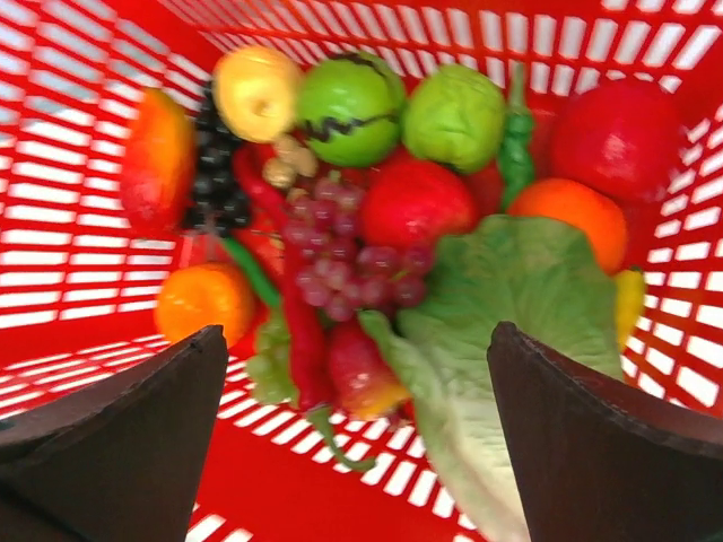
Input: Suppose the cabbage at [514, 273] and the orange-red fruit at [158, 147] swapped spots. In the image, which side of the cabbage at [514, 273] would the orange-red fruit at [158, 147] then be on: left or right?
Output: Right
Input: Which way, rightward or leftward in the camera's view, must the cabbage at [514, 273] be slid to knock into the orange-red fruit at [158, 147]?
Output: Leftward
